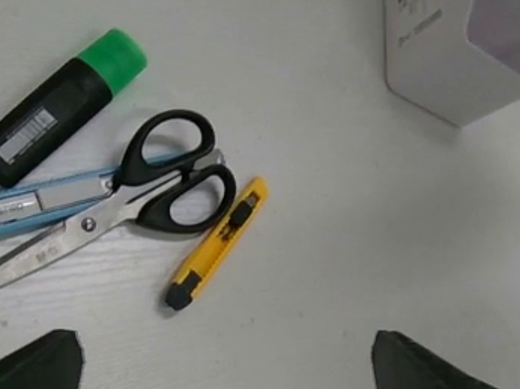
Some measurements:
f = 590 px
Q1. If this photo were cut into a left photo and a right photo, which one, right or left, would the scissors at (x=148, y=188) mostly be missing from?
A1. right

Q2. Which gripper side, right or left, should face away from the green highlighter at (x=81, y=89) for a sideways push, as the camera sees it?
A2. right

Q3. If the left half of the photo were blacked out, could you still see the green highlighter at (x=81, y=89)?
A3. no

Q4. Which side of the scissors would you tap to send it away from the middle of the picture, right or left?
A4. right

